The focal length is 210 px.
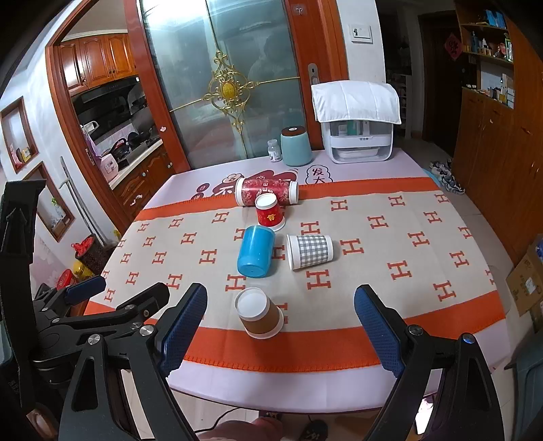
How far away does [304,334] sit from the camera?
1.180ft

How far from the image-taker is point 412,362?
61 mm

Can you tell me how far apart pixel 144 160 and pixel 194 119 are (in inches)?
50.25

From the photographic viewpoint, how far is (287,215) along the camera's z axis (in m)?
0.61

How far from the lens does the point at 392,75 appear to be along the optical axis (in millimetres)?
2232

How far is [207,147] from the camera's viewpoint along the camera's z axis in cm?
98.8

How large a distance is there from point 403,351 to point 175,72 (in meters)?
1.16

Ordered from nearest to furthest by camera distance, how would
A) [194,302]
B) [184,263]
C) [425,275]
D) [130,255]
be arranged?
[194,302] → [425,275] → [184,263] → [130,255]

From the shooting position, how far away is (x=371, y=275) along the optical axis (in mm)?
420

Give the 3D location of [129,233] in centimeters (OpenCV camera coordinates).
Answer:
(-64.4, 0.1, 71.9)

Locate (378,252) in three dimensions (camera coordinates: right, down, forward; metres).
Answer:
(0.233, 0.045, 0.458)

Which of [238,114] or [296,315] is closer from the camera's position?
[296,315]

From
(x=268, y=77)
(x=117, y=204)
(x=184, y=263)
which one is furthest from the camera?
(x=117, y=204)

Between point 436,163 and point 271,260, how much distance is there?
2.64 metres

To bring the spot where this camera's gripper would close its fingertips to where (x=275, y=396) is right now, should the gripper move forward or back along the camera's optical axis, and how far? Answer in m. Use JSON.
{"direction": "forward", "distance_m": 0.153}

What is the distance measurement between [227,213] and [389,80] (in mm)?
3452

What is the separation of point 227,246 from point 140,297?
437mm

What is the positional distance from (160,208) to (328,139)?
29.46 inches

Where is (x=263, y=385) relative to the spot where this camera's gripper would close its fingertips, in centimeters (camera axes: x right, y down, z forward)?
(-3.2, 23.5, 17.0)

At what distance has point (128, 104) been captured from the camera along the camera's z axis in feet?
5.93

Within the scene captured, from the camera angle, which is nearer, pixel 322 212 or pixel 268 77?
pixel 322 212

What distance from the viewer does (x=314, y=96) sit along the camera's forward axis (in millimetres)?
602

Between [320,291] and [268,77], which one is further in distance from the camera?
[268,77]

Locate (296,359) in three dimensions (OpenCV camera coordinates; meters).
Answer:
(0.029, 0.227, 0.326)

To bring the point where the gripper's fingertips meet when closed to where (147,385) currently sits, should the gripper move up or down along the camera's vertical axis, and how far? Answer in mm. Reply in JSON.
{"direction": "down", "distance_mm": 19}

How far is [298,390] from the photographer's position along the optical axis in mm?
284

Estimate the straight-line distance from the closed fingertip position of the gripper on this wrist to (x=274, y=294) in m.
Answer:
0.32
